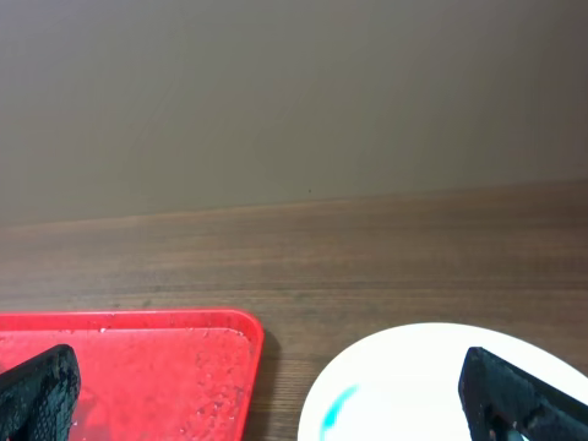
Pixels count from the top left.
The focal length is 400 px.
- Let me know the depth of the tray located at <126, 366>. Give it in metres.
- roughly 0.357 metres
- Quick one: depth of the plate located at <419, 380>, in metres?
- roughly 0.300 metres
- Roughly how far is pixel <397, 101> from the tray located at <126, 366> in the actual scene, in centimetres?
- roughly 46.2 centimetres
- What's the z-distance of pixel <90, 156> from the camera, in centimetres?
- roughly 63.3 centimetres
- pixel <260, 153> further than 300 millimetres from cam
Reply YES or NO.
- YES
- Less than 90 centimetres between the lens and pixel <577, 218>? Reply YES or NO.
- YES
